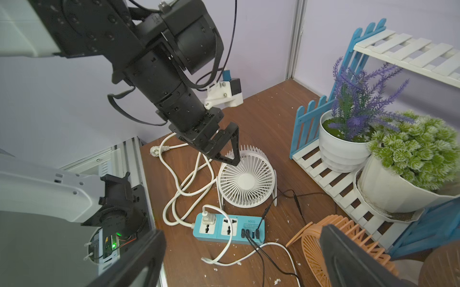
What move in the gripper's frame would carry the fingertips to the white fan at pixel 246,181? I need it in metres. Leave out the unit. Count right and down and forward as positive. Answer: (+0.028, +0.150, +0.235)
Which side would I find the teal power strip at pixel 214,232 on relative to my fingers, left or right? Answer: left
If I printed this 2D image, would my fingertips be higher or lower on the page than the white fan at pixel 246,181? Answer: Lower
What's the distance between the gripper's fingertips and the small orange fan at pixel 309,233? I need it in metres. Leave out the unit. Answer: 0.247
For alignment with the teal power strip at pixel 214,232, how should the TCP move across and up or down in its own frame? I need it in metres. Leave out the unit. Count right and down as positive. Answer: (-0.043, +0.232)
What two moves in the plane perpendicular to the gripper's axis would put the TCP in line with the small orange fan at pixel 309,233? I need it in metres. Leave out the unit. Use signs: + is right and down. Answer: (+0.130, +0.168)
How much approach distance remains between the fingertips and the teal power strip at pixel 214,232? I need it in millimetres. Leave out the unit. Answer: 173
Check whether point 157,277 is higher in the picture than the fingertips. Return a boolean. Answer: False
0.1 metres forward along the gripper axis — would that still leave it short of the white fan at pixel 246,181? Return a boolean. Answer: True
